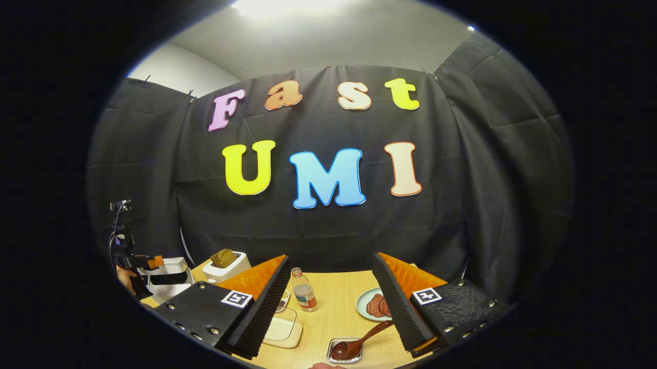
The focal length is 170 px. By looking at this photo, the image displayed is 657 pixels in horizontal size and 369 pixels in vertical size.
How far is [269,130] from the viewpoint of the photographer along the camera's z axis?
82.8 cm

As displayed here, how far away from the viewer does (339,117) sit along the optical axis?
0.825 metres

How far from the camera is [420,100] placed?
802 mm

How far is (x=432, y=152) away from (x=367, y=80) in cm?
65.4

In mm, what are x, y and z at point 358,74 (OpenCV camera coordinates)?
(188, -862, 848)

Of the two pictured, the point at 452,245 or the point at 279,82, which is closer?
the point at 452,245

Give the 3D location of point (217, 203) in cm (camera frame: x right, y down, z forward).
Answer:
(-65.4, 10.7, 79.9)

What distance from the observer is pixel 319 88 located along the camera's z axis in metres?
0.839

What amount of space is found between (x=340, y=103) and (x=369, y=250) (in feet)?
3.008

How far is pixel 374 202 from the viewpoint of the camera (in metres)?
0.787

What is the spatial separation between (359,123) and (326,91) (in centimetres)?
31.4

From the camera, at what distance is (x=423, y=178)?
0.770 meters

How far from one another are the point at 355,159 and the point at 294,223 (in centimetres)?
48.0

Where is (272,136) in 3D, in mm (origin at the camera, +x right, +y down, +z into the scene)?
(-314, -319, 826)

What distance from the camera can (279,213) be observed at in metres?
0.815

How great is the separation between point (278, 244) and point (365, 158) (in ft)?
2.238

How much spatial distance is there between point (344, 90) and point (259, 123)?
1.799ft

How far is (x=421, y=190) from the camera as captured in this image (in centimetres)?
76.6

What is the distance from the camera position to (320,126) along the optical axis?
826mm
